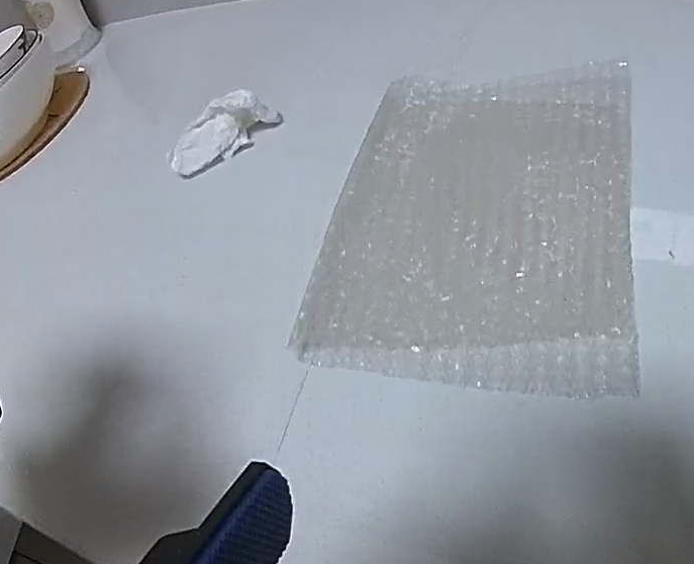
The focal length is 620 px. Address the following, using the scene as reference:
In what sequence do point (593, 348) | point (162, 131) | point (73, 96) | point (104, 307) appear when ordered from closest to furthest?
point (593, 348), point (104, 307), point (162, 131), point (73, 96)

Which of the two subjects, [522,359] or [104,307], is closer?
[522,359]

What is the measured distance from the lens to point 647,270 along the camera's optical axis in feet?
0.959

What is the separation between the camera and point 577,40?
436mm

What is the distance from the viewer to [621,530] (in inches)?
8.69

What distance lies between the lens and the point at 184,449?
1.031 feet

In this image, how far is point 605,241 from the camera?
1.018ft

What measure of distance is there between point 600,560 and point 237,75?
483mm

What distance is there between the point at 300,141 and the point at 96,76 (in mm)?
367

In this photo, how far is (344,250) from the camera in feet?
1.187

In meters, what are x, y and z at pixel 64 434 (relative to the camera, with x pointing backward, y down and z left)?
(-0.349, 0.087, 0.180)

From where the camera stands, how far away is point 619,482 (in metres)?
0.234

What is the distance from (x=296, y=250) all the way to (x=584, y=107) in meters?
0.210

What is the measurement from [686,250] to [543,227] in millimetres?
79

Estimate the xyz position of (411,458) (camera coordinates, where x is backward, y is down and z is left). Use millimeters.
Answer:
(-273, 79, -27)

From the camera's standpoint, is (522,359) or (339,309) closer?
(522,359)

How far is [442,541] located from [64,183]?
0.457 metres

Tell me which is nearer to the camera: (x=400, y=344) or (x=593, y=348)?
(x=593, y=348)

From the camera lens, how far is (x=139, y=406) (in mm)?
342

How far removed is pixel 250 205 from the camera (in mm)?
417

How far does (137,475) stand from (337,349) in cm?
13.1

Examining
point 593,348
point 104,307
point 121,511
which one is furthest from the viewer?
point 104,307

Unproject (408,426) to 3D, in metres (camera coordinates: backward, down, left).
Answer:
(-0.283, 0.066, -0.027)
